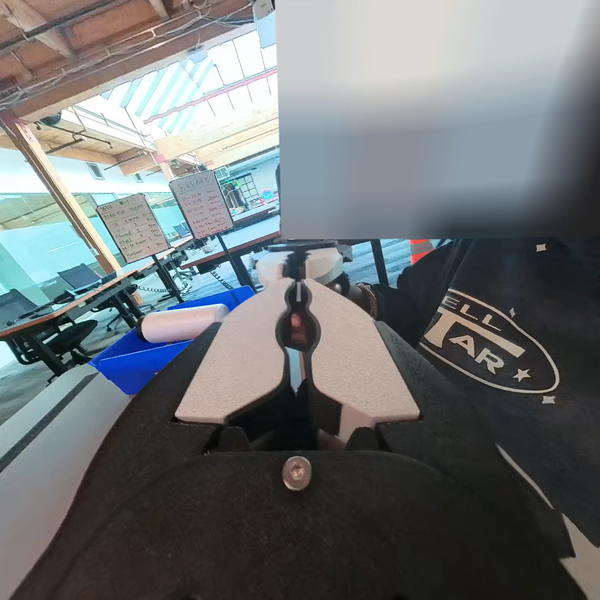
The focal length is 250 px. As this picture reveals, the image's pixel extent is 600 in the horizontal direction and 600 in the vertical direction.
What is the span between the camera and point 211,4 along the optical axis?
296.2 centimetres

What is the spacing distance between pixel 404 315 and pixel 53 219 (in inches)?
270.22

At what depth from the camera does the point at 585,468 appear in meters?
0.133

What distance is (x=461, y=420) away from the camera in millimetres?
62

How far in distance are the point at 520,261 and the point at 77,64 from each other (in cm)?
493.8

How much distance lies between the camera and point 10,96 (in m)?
3.139

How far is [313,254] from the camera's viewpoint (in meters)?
0.195

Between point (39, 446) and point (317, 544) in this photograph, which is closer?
point (317, 544)

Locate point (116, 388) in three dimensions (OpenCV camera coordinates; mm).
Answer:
(-425, 206, 584)

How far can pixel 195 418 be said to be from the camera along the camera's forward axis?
6.3cm

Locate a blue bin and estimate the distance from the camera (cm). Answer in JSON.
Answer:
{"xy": [136, 360], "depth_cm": 46.4}

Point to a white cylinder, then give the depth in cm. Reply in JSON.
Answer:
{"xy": [182, 321], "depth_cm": 54.1}

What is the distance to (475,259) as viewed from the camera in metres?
0.247

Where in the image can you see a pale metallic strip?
(297,367)

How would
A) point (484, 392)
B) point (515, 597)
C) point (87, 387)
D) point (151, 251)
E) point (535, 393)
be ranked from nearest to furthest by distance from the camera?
1. point (515, 597)
2. point (535, 393)
3. point (484, 392)
4. point (87, 387)
5. point (151, 251)

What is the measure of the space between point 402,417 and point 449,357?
21.6 cm

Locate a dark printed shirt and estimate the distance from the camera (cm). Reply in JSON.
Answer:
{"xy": [487, 357], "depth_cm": 21.1}

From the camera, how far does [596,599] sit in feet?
0.381

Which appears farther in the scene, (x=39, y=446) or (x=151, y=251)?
(x=151, y=251)

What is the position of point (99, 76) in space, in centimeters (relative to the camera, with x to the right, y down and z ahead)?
(-256.5, -285.6, 321.6)

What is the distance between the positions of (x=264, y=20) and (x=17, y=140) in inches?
142.01
